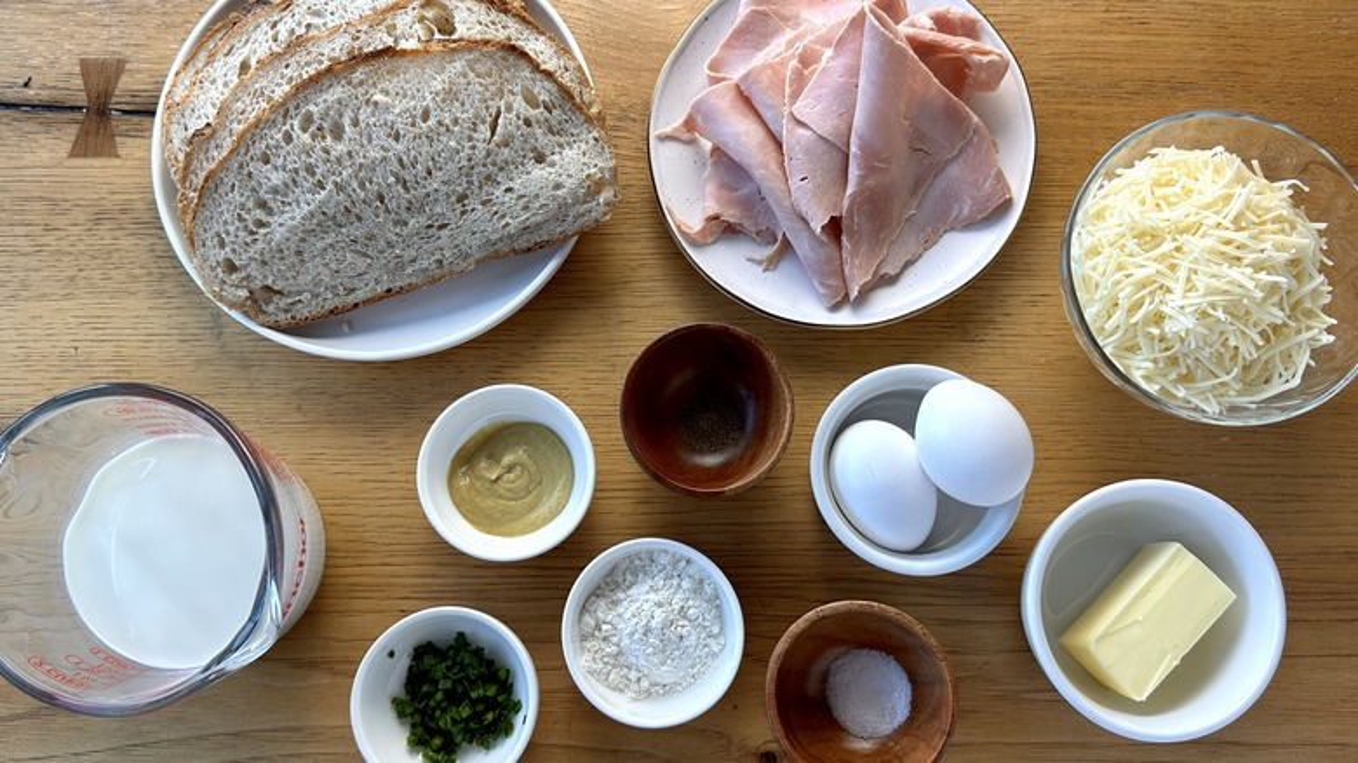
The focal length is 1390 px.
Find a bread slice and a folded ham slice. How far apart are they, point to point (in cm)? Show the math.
Bread slice: at (396, 180), depth ≈ 60.7 cm
Folded ham slice: at (768, 175), depth ≈ 62.6 cm
Gap in the image plane ≈ 16.4 cm
Depth gap = 62.6 − 60.7 = 1.9 cm
Distance = √(gap in the image plane² + depth gap²) = √(16.4² + 1.9²) = 16.5 cm
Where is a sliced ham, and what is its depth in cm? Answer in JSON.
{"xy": [894, 145], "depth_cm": 61.6}
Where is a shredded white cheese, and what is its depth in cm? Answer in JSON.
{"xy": [1200, 277], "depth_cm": 57.9}
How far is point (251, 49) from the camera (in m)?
0.62
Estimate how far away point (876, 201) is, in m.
0.62
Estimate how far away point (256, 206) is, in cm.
61.3
